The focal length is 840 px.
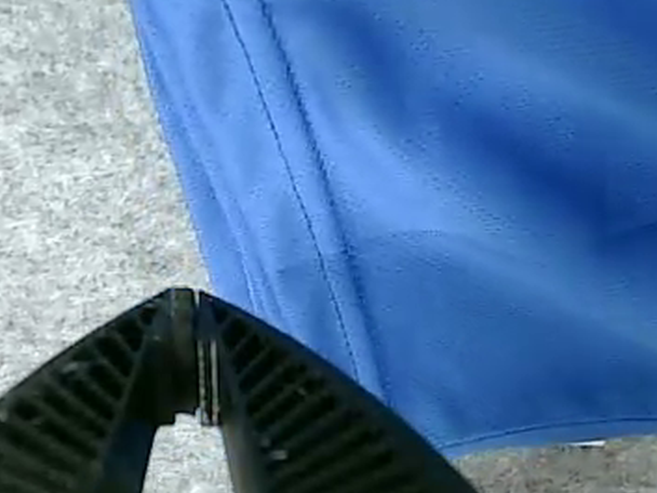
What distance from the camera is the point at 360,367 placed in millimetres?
198

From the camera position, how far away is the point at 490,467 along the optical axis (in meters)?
0.229

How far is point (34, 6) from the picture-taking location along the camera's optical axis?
0.147 m

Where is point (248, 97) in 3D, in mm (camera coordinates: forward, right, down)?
(158, -15, -28)

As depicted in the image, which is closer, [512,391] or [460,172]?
[460,172]

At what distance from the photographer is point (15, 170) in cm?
16.6

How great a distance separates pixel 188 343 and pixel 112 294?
6.8cm

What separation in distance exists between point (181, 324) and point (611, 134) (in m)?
0.096

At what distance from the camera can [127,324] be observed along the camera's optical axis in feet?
0.391

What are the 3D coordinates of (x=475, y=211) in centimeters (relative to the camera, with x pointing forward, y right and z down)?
(17.8, 3.0, -0.7)

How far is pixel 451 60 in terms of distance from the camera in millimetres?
160

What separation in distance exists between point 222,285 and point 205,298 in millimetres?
55

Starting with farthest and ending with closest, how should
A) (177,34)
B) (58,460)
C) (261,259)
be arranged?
(261,259), (177,34), (58,460)

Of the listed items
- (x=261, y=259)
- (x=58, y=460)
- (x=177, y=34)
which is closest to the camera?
(x=58, y=460)

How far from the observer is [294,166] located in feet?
0.550

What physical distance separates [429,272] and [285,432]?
0.310 ft

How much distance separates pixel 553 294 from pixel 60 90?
113 mm

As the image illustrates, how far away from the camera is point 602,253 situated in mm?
188

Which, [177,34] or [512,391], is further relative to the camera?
[512,391]

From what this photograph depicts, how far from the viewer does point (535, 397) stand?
0.684 feet

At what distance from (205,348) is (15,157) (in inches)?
2.80

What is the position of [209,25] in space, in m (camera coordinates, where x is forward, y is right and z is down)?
(0.148, -0.021, -0.040)

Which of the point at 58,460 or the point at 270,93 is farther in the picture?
the point at 270,93
